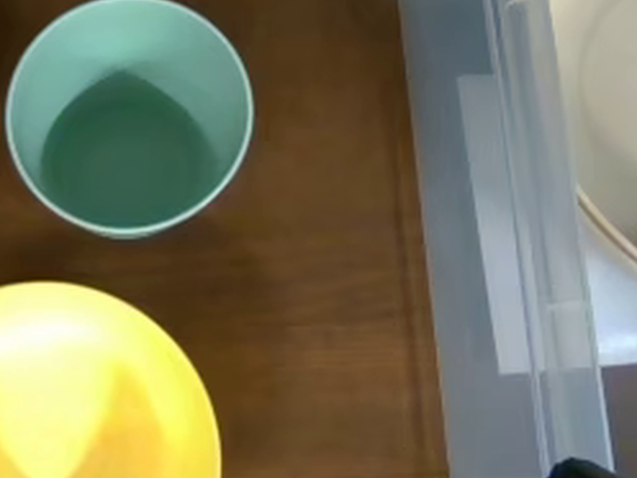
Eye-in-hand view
Judging by eye, point (124, 474) is 12 in from the camera.
Judging by eye, point (196, 57) is 11 in from the camera.
Judging by eye, point (468, 412) is 14 in from the camera.
Judging by eye, point (425, 381) is 14 in from the camera.
